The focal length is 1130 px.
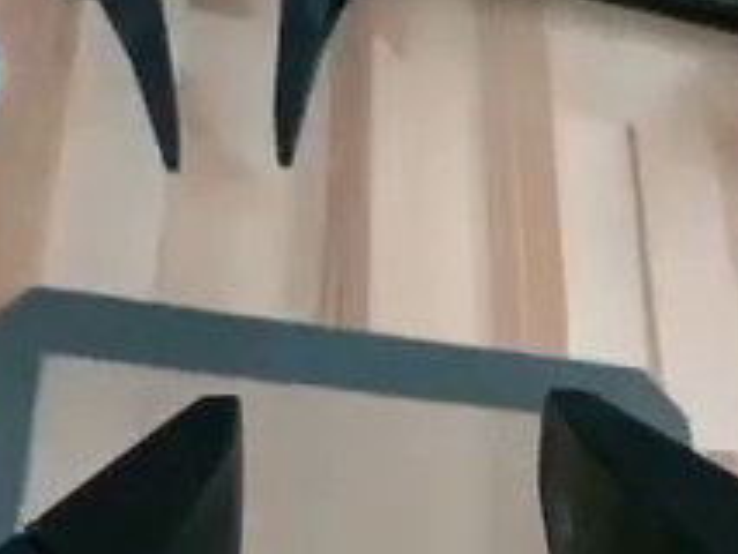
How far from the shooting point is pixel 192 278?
43.9 cm

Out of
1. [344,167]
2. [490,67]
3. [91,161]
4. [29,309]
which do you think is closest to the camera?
[29,309]

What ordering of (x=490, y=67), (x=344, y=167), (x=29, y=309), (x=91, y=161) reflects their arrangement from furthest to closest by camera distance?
(x=490, y=67)
(x=344, y=167)
(x=91, y=161)
(x=29, y=309)

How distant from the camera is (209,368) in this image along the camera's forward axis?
42.6 cm

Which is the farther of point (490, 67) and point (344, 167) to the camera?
point (490, 67)

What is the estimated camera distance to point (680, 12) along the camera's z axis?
58.9 cm

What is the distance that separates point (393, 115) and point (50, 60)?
152 millimetres

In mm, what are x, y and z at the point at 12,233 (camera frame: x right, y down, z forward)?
(-137, -17, 421)

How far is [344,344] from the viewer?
17.70 inches

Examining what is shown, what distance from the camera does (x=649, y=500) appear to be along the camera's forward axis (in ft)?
0.268

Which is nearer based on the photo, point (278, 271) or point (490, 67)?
point (278, 271)

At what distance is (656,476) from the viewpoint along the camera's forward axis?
0.284 feet

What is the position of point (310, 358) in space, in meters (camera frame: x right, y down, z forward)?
(-0.024, 0.032, 0.441)

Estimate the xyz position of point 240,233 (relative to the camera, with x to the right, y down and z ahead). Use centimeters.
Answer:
(-5.3, -1.8, 45.4)

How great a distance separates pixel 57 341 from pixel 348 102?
173 millimetres

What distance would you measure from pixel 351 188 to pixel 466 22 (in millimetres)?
118

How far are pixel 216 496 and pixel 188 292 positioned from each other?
35.3 cm

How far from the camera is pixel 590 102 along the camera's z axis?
54.8cm

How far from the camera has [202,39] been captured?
48.8 cm

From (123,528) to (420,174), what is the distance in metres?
0.428

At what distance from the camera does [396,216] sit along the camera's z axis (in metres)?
0.483

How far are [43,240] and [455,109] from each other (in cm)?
19.9
